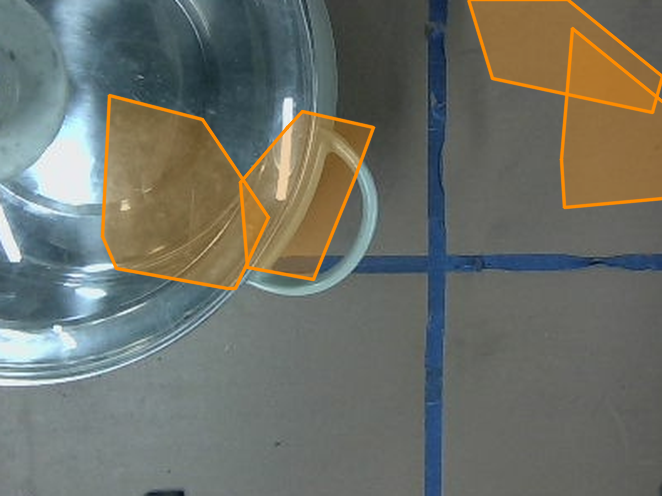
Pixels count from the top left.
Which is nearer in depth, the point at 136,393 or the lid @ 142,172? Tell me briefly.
The lid @ 142,172.
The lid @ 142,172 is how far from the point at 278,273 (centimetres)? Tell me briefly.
Roughly 10.1 centimetres.
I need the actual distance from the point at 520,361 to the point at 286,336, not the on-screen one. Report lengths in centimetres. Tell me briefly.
I'd say 13.7 centimetres.
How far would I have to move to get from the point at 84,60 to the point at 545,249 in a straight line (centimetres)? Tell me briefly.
Around 26.6 centimetres, point to point.
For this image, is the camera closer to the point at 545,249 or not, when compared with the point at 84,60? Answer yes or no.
no
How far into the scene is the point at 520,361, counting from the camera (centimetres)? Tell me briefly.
About 45.0 centimetres from the camera.
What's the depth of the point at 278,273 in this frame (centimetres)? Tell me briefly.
About 44.5 centimetres.
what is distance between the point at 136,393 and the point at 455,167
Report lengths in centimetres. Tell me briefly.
About 22.8 centimetres.
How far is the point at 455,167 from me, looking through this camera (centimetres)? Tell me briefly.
43.0 centimetres from the camera.
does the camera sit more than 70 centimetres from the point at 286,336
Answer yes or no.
no
